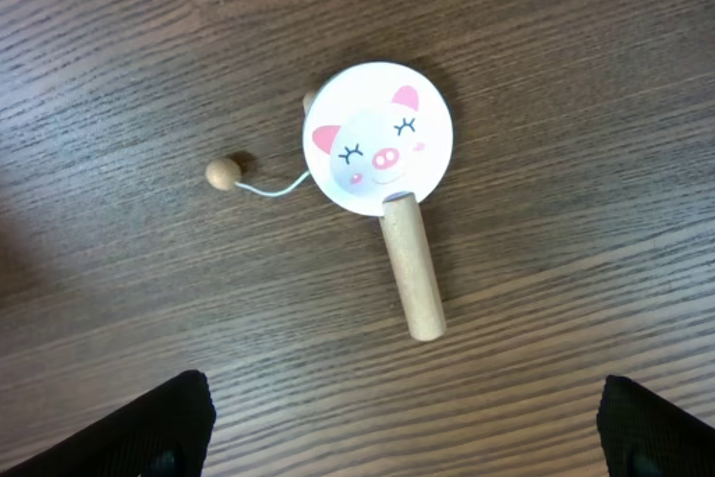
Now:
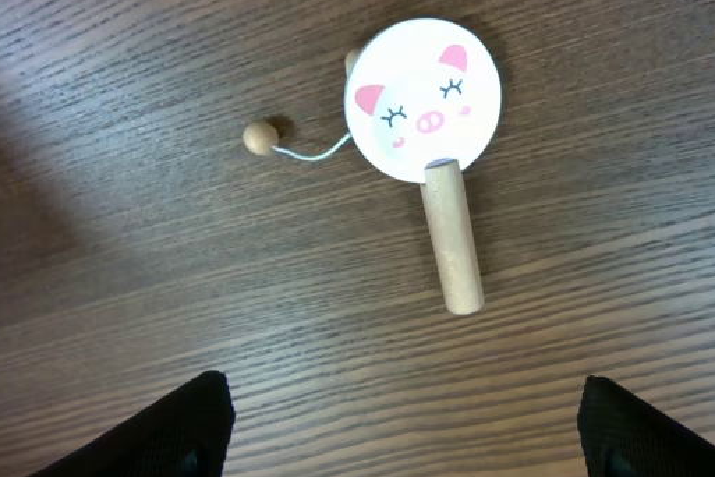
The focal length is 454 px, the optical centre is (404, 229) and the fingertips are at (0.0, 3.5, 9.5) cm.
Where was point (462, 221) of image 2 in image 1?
[421, 251]
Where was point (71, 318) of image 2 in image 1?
[32, 358]
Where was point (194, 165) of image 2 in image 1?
[158, 202]
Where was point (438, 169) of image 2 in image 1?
[395, 202]
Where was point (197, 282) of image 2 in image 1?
[163, 317]
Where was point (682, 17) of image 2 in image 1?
[615, 58]
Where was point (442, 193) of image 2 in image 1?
[400, 225]
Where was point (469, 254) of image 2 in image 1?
[429, 282]
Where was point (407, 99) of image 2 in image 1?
[363, 137]
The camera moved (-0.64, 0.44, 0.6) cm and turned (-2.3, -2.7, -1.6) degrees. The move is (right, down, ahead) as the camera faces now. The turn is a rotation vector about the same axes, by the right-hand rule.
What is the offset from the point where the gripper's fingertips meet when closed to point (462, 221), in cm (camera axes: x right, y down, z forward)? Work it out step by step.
In image 1: (421, 251)
Lens distortion: small
Without the rotation = (421, 251) rotated by (2.3, 2.7, 1.6) degrees = (442, 234)
Parallax in x = 442 - 462 = -20 px
Pixels from centre = 442 - 404 = 38 px
Depth = (focal length * move right - pixels from centre * move ahead) / parallax = (454 * (-0.64) - 38 * 0.6) / (-20) = (-290.56 - 22.8) / (-20) = -313.36 / (-20) = 15.7 cm
Right of the camera = (x - centre x) * depth / focal length = (462 - 404) * 15.7 / 454 = 2.0 cm
Down from the camera = (y - centre y) * depth / focal length = (221 - 229) * 15.7 / 454 = -0.3 cm
From the fingertips = (right, down, depth) - fingertips = (2.0, -0.3, 15.7) - (0.0, 3.5, 9.5) = (2.0, -3.8, 6.2) cm
Between the fingers? no
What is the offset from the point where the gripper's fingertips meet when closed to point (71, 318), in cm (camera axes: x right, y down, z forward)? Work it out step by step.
In image 1: (32, 358)
Lens distortion: small
Without the rotation = (32, 358) rotated by (2.3, 2.7, 1.6) degrees = (67, 325)
Parallax in y = 325 - 318 = 7 px, too small to triangulate
Depth by eye ~ 20.0 cm
Right of the camera ~ -14.8 cm
Down from the camera ~ 4.0 cm
From the fingertips = (right, down, depth) - fingertips = (-14.8, 4.0, 20.0) - (0.0, 3.5, 9.5) = (-14.8, 0.5, 10.5) cm
Between the fingers? no
